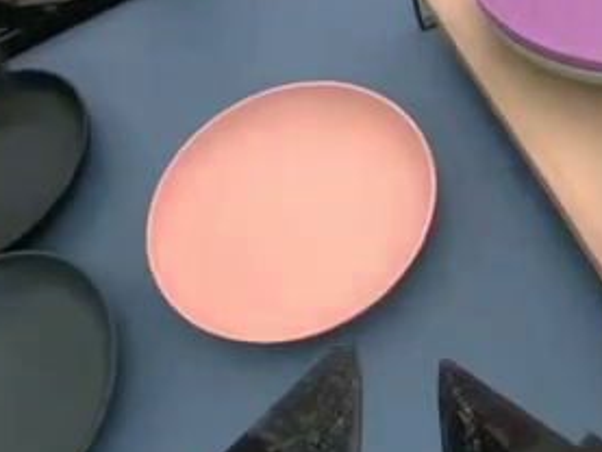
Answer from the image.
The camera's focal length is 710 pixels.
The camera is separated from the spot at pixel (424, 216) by 427 mm.
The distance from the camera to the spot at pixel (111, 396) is 442 mm.
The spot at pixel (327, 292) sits 427 mm from the camera.
